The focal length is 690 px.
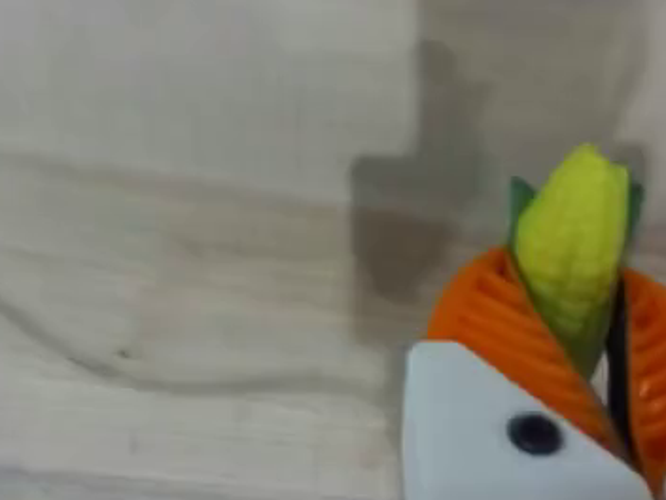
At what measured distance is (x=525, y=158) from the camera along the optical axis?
0.253 m

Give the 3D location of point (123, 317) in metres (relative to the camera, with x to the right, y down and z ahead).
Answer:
(-0.082, 0.027, 0.278)

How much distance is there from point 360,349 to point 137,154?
0.372 feet

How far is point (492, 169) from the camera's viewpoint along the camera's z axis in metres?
0.255

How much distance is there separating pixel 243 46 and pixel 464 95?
0.079m

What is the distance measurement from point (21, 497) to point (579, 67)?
11.34 inches

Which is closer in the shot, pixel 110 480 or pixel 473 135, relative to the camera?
pixel 473 135

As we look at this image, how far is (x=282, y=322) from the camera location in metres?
0.278

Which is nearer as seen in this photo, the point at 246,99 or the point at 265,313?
the point at 246,99

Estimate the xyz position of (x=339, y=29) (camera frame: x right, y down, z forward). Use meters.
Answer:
(0.003, -0.075, 0.239)

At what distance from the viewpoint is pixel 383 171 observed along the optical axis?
256 millimetres

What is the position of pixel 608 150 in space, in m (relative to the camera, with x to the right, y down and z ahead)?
(0.103, -0.037, 0.252)

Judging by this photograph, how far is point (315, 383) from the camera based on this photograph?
28.7 centimetres

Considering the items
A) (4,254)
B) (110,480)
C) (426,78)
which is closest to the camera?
(426,78)

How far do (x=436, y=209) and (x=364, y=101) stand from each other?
0.159 feet

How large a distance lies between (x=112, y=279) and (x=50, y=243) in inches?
1.00

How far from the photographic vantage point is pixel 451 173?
0.839ft

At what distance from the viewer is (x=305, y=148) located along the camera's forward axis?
25.4 cm

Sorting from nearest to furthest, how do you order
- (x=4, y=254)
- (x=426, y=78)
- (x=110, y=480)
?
(x=426, y=78)
(x=4, y=254)
(x=110, y=480)

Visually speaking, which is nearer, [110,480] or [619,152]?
[619,152]

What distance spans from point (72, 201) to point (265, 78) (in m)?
0.085

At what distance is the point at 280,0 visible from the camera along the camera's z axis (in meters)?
0.236

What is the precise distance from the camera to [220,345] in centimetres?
28.2
